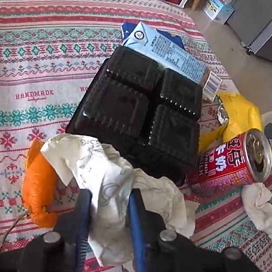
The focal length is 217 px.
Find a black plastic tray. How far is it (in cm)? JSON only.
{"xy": [138, 109], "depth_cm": 16.6}
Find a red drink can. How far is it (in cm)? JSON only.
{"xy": [233, 163], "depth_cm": 15.2}
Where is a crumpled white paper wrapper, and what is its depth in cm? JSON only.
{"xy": [114, 184], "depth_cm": 11.2}
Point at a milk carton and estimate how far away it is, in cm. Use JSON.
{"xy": [170, 56], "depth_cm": 20.6}
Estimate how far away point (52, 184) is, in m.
0.152
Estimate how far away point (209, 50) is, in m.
0.355
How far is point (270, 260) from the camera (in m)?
0.193
